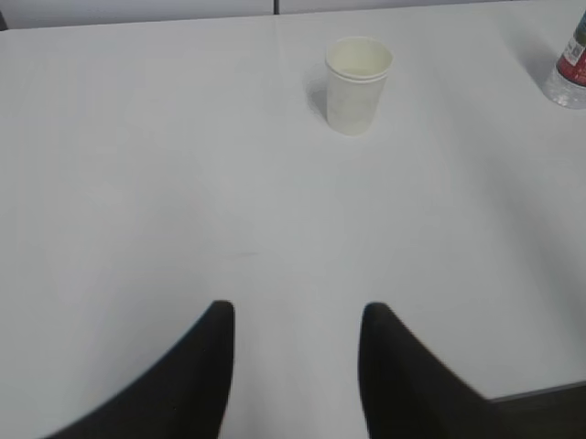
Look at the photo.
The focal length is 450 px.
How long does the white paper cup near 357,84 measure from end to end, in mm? About 103 millimeters.
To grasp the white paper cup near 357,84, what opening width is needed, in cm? I'd put it at 5.7 centimeters.
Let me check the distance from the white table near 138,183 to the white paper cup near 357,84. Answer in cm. Roughly 24.0 centimeters.
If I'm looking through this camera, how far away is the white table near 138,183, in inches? 18.0 inches, roughly.
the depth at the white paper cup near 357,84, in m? Roughly 0.446 meters from the viewpoint.
